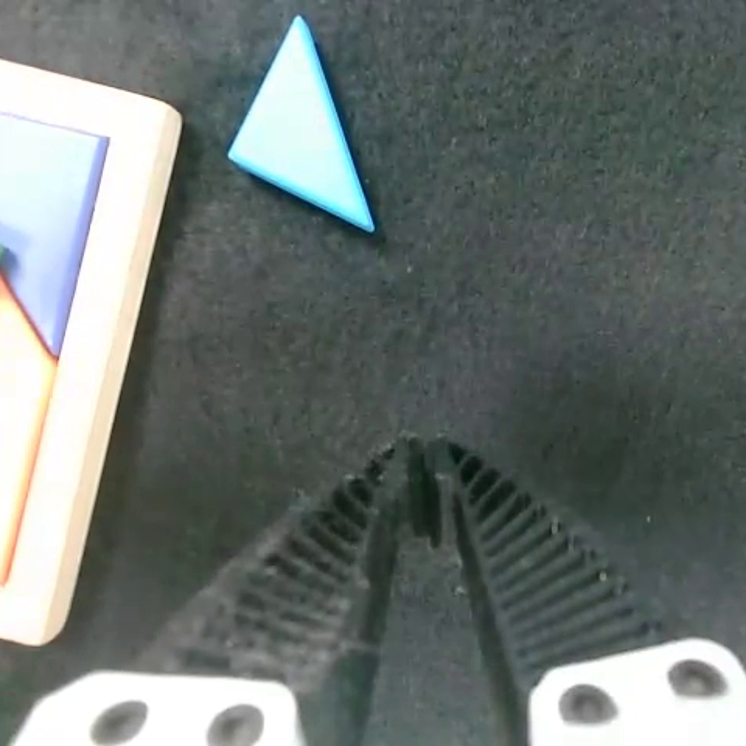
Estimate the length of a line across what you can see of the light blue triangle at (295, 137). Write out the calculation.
Physical size: about 2.5 cm
Edge pixels: (231, 159), (341, 122)
Apparent size = sqrt((341 - 231)^2 + (159 - 122)^2) = 116 px
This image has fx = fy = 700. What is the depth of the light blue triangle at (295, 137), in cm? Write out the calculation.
Distance from the camera = focal length * physical size / apparent size = 700 * 2.5 / 116 = 15.1 cm
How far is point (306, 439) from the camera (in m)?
0.160
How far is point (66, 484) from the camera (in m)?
0.154
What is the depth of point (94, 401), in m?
0.154
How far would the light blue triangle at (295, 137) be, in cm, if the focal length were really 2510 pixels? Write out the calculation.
Distance from the camera = focal length * physical size / apparent size = 2510 * 2.5 / 116 = 54.1 cm
